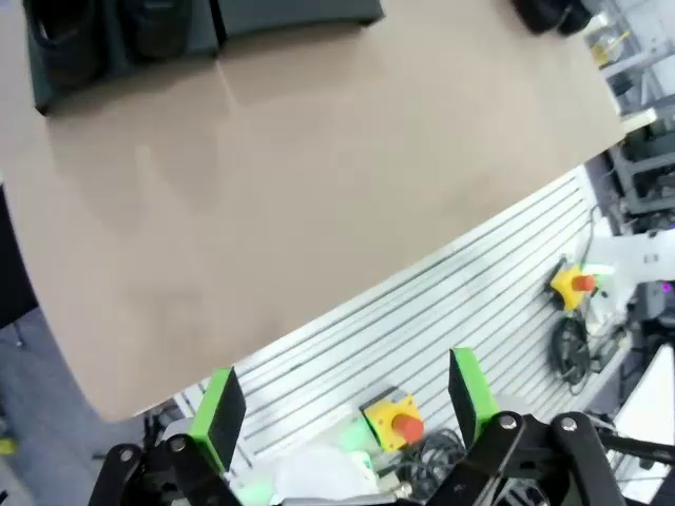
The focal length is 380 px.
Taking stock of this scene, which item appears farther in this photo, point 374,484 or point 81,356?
point 374,484

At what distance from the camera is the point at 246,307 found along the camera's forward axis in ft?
1.357

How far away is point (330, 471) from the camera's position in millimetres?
486

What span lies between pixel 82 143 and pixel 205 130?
148mm

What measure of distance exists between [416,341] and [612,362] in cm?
66.3

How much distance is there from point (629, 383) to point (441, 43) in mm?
2882

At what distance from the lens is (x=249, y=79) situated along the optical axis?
1.407 feet

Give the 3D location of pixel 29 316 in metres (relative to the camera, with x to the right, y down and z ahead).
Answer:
(-1.068, 0.199, 0.993)

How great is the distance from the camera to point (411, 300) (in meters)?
0.645

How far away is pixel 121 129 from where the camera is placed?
0.372 meters

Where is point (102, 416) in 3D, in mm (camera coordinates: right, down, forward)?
(-266, 177, 345)

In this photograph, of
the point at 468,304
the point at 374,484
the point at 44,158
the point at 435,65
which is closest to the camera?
the point at 44,158

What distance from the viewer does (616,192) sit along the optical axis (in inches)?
84.56

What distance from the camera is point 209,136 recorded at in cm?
40.9

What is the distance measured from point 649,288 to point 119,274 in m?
2.212

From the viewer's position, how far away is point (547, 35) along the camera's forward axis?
663mm

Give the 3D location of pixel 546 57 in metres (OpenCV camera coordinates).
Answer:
(0.436, -0.425, 0.649)

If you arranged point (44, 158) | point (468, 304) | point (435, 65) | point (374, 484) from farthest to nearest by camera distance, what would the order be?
point (468, 304) → point (435, 65) → point (374, 484) → point (44, 158)

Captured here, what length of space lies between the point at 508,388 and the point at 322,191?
578mm

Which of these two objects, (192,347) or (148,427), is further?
(148,427)

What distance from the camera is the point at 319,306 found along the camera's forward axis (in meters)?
0.444

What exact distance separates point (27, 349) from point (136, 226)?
1106 millimetres

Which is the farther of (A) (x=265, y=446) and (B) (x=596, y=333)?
(B) (x=596, y=333)
